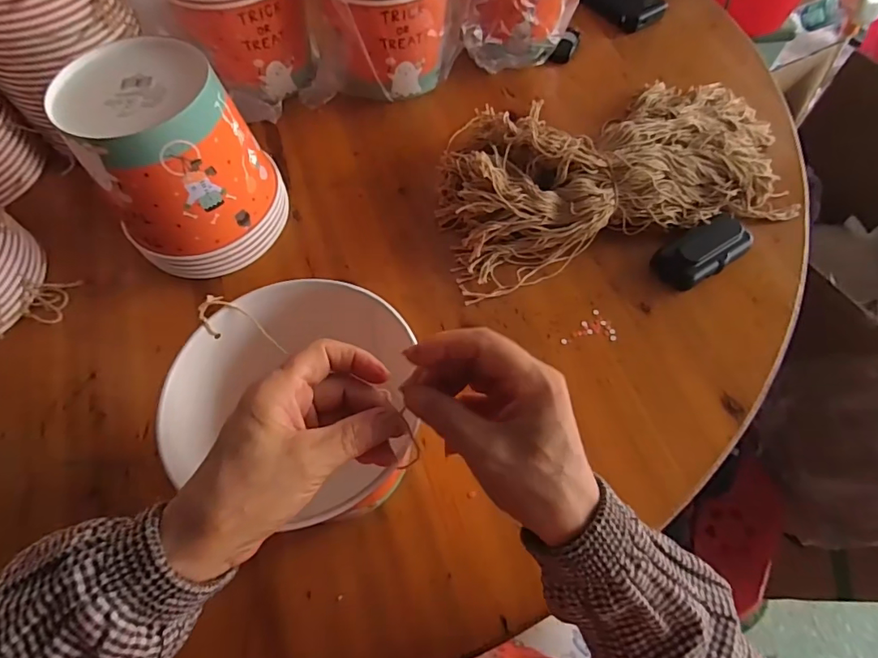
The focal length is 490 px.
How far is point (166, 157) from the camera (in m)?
0.41
